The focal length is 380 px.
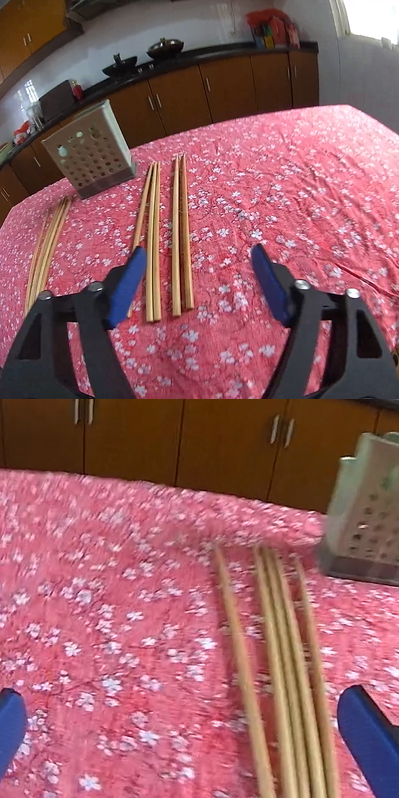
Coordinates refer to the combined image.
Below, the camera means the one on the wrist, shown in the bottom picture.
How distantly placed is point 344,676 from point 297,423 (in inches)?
50.42

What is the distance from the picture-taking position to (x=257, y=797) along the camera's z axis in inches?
6.88

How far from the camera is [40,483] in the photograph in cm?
43.3

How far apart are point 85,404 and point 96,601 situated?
49.97 inches

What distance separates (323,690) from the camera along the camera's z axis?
23.2 centimetres

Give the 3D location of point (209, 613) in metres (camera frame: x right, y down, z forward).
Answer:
(0.008, 0.012, 0.286)

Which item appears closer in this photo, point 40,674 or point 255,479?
point 40,674

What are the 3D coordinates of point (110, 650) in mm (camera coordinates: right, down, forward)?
(-59, 35, 242)

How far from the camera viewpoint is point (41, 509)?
382mm

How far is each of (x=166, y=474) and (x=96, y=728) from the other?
4.462ft

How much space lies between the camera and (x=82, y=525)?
363 millimetres

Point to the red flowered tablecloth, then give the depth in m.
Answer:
(3, 617), 0.248 m

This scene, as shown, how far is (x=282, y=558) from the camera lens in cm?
36.7

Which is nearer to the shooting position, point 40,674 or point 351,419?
point 40,674

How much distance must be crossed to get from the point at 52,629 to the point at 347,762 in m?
0.212

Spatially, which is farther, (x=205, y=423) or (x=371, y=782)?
(x=205, y=423)

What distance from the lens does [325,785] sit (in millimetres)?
181

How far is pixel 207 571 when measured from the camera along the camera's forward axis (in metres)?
0.330
